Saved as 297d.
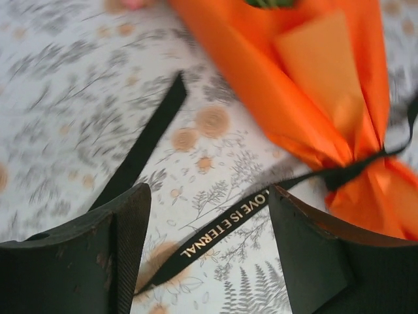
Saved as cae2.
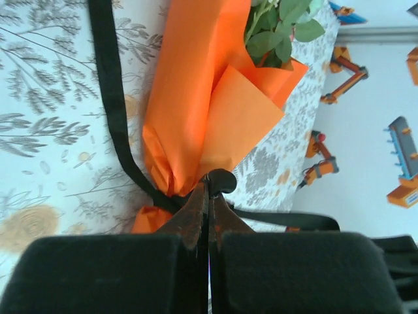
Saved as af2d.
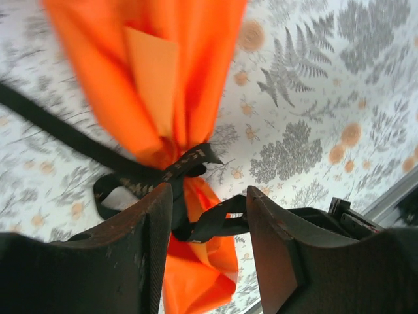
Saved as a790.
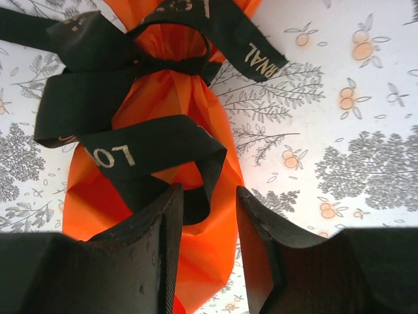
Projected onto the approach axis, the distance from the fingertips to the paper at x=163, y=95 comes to 39 mm.
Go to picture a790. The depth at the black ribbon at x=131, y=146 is 110 mm.
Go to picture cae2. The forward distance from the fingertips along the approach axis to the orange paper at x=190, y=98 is 116 mm.
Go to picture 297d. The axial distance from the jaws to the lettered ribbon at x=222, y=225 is 49 mm.
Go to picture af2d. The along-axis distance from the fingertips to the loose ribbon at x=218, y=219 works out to 38 mm.
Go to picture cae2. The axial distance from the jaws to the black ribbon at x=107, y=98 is 124 mm.
